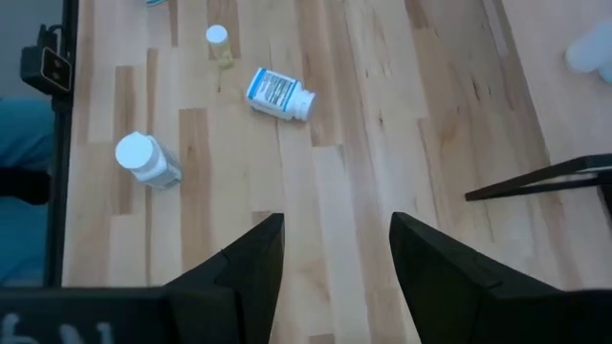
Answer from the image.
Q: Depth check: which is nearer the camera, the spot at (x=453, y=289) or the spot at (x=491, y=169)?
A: The spot at (x=453, y=289)
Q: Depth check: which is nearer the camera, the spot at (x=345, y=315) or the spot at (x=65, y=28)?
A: The spot at (x=345, y=315)
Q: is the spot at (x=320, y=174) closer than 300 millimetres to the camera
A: No
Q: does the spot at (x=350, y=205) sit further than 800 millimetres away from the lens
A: No
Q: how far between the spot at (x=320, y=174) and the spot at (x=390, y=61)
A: 206 millimetres
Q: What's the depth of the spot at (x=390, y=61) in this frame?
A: 465 millimetres
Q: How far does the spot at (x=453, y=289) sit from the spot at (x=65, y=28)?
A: 590 millimetres
